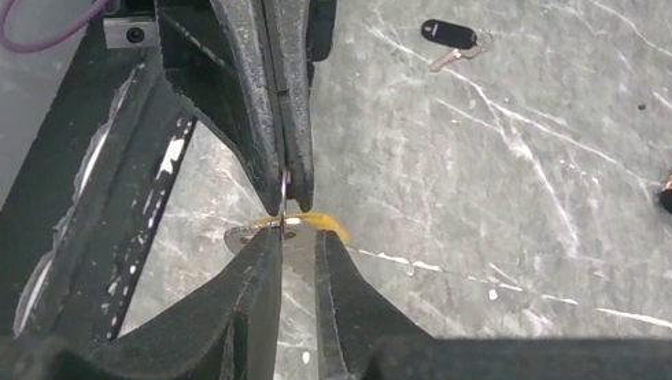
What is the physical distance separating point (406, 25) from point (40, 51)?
320mm

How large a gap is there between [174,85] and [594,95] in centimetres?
41.5

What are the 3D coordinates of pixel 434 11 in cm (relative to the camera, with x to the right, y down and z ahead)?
(8.7, -16.0, 53.2)

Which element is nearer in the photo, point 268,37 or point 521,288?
point 268,37

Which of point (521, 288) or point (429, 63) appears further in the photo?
point (429, 63)

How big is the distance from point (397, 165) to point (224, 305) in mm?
390

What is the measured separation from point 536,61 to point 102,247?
389 millimetres

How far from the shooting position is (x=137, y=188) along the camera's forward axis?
46.2 cm

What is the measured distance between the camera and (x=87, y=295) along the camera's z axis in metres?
0.431

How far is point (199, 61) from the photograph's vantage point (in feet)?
0.614

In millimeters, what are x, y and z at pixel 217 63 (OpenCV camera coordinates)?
(-36, -39, 180)

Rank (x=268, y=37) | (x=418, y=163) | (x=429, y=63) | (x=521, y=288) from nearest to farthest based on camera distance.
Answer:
1. (x=268, y=37)
2. (x=521, y=288)
3. (x=418, y=163)
4. (x=429, y=63)

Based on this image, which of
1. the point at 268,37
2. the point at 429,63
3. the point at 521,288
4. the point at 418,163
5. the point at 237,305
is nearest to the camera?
the point at 237,305

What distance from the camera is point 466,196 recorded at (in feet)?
1.539

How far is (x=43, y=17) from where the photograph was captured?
51.3cm

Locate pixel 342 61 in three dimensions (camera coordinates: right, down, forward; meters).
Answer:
(0.005, -0.111, 0.510)

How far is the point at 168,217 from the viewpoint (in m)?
0.456

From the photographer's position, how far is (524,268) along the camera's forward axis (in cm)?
45.0

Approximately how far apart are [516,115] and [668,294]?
0.175 m

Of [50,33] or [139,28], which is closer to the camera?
[139,28]

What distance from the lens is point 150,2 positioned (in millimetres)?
193

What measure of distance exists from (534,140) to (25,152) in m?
0.410

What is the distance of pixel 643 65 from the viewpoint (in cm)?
51.7
